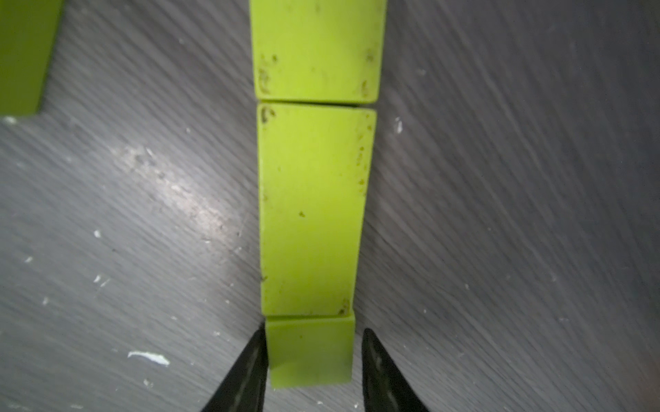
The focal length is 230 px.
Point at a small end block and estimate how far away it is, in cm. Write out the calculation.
Pixel: (309, 351)
Edge pixels: (268, 353), (353, 345)
Size in the image = √((353 − 268)² + (353 − 345)²) = 85 px
Actual size ≈ 2.8 cm
Depth = focal length × actual size ÷ size in the image = 230 × 2.8 ÷ 85 = 7.6 cm
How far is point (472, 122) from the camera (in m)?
0.072
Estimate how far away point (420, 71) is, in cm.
6.7
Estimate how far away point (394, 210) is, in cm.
8.0
